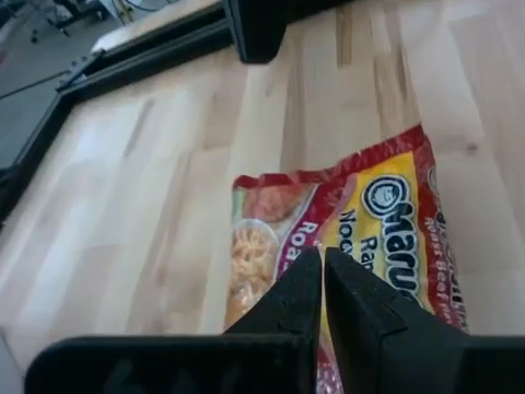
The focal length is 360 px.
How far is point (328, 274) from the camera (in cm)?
9.0
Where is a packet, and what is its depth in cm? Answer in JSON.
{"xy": [360, 206], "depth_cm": 16.0}
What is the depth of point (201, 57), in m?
0.400
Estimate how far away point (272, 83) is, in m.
0.316
